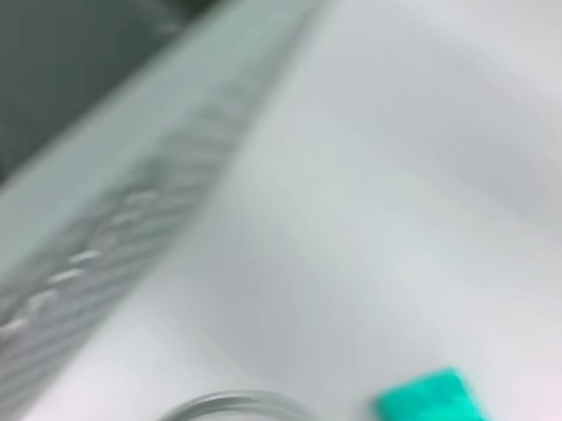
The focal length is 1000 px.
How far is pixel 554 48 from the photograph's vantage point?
452mm

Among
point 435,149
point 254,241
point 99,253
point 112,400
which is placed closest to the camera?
point 99,253

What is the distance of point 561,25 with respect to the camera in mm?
462

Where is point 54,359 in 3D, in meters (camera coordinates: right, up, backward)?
(-0.061, -0.040, -0.264)

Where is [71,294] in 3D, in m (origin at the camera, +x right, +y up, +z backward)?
(-0.046, -0.018, -0.216)

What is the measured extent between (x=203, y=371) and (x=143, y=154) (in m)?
0.167

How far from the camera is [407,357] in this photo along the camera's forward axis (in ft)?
1.118

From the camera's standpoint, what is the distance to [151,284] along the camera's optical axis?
319 millimetres

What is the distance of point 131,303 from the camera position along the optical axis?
1.026ft

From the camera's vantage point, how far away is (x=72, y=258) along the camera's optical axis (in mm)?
192

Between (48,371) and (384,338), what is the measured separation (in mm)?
122

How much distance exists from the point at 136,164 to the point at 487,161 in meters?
0.269

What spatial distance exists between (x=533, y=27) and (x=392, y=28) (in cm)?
7.1

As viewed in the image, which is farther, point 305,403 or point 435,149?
point 435,149

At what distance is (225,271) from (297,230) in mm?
34

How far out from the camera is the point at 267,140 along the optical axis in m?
0.369

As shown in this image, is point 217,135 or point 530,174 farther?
point 530,174

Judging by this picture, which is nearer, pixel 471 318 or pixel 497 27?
pixel 471 318

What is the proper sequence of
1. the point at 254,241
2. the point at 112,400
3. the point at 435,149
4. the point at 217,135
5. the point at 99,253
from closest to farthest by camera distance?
1. the point at 99,253
2. the point at 217,135
3. the point at 112,400
4. the point at 254,241
5. the point at 435,149

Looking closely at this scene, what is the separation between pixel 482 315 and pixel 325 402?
2.93 inches

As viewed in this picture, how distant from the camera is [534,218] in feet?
1.298

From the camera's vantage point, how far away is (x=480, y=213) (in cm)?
38.7

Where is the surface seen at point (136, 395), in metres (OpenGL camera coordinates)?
(-0.043, -0.056, -0.298)
